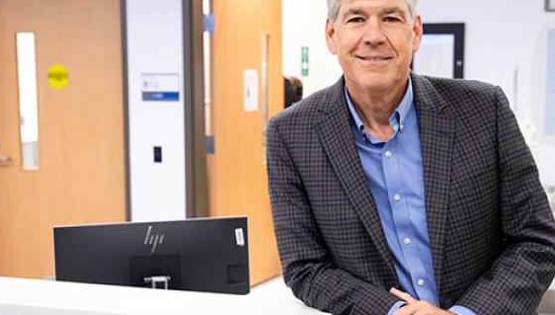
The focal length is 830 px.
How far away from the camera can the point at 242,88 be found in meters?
5.53

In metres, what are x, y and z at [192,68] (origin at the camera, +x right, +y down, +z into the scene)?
(-0.53, -0.55, 5.10)

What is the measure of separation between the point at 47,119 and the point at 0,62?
1.71 ft

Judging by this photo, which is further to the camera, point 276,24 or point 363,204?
point 276,24

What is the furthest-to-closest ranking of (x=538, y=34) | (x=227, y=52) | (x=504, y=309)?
1. (x=227, y=52)
2. (x=538, y=34)
3. (x=504, y=309)

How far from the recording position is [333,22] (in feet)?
5.15

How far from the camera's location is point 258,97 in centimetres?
573

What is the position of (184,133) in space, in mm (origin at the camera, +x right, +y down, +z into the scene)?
(-579, -147, 5117)

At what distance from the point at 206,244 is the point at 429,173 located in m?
0.78

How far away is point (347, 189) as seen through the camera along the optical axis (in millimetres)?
1484

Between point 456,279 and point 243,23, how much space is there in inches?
166

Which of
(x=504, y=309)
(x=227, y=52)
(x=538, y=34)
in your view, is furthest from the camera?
(x=227, y=52)

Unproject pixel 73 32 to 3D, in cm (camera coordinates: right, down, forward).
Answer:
(-133, -82, 539)

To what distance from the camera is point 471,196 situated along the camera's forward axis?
148 centimetres

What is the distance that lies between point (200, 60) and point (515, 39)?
1886 millimetres

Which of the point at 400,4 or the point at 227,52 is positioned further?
the point at 227,52

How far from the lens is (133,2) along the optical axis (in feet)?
16.9

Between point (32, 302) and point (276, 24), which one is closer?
point (32, 302)

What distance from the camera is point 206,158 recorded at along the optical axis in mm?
5309

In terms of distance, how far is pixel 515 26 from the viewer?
14.8 ft

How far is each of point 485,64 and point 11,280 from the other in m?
3.48

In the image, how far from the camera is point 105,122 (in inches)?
212

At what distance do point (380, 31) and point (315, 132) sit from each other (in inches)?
8.7
